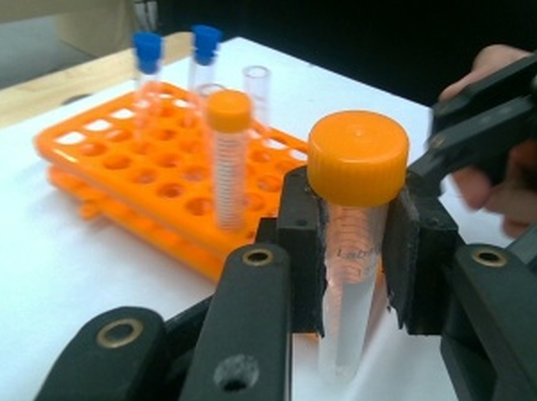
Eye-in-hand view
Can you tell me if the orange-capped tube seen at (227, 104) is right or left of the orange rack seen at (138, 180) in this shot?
right
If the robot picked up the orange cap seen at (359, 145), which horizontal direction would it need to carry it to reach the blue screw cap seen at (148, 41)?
left
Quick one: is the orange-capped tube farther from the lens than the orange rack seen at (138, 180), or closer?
closer
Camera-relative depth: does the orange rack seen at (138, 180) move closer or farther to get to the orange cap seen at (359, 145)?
closer
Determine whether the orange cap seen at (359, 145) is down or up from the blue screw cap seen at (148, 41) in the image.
down
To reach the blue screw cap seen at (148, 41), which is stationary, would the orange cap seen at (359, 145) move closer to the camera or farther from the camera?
farther
